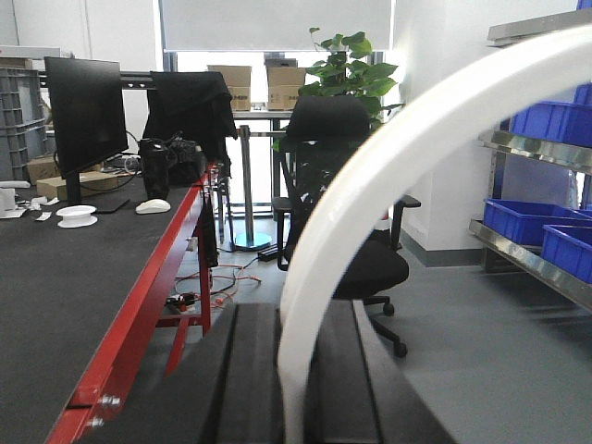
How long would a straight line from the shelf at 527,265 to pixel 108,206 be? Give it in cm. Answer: Roughly 181.7 cm
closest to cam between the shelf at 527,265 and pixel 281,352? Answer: Pixel 281,352
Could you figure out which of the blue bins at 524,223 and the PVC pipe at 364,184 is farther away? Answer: The blue bins
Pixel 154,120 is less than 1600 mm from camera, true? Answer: No
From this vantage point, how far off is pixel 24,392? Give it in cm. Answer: Roughly 60.7 cm
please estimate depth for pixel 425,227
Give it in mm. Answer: Roughly 2726 mm
